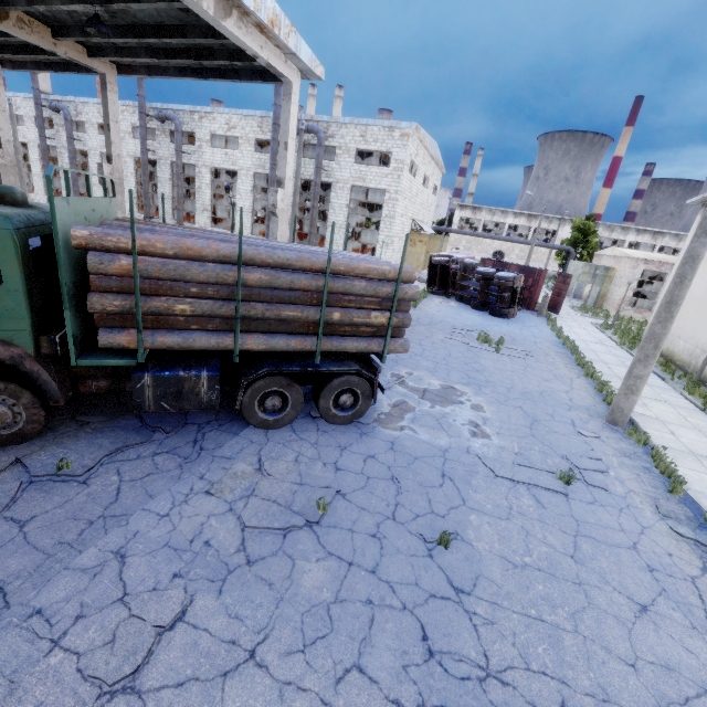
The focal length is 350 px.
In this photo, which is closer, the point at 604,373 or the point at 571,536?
the point at 571,536

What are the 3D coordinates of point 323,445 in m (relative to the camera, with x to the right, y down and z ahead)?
(-0.62, 1.87, 7.16)

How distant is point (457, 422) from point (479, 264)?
18.1 meters

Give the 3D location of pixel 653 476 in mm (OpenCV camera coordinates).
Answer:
(6741, 2768, 7945)

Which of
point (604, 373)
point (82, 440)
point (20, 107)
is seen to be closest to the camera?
point (82, 440)

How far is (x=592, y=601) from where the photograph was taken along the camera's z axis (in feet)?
15.8

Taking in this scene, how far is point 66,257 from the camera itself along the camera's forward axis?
5051mm

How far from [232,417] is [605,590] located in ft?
23.0

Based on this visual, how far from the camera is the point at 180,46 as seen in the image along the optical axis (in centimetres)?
991

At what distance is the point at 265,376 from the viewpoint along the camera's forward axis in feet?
22.7

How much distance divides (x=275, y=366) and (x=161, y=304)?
2282mm

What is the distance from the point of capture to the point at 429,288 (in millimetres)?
27203

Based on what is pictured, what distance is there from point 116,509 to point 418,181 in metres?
32.7

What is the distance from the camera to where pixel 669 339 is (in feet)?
61.2

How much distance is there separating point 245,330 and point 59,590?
414 centimetres

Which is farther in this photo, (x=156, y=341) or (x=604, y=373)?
(x=604, y=373)

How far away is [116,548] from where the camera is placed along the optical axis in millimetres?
4496

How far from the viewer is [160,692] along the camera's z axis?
10.7ft

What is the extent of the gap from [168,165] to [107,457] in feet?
117

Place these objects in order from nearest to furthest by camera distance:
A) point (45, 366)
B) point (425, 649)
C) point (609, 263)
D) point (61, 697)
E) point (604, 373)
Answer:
point (61, 697) < point (425, 649) < point (45, 366) < point (604, 373) < point (609, 263)

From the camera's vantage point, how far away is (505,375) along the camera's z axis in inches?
501

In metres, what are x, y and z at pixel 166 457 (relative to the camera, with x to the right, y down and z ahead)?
(-3.26, 1.82, 6.16)

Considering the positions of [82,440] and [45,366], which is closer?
[45,366]
